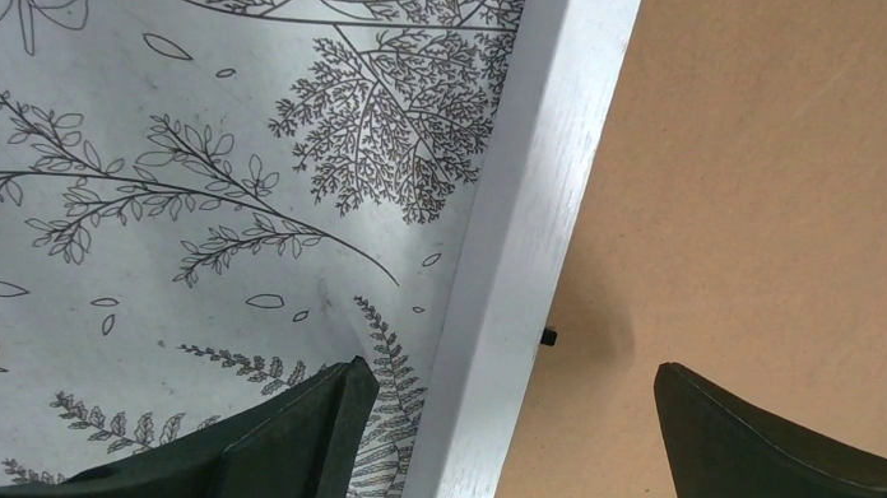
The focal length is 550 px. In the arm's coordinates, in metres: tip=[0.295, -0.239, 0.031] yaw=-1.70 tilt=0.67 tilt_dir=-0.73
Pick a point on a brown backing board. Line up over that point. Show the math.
Brown backing board: pixel (813, 252)
Going straight down, the gripper lands at: (509, 369)
Gap right in the image ≈ 0.113 m
Gap up in the image ≈ 0.022 m
Image right, in the arm's axes = (cos(yaw), sin(yaw)) = (cos(-1.70), sin(-1.70)) = (-0.129, -0.992)
Image up, in the arm's axes = (-sin(yaw), cos(yaw)) = (0.992, -0.129)
Move = gap right × image right + gap up × image up = 0.113 × (-0.129, -0.992) + 0.022 × (0.992, -0.129) = (0.007, -0.115) m
Goal = tip + move = (0.295, -0.239) + (0.007, -0.115) = (0.302, -0.354) m
Length of the move = √(0.007² + (-0.115)²) = 0.115 m
Already lined up (within 0.02 m)? 0.115 ≥ 0.02, so no
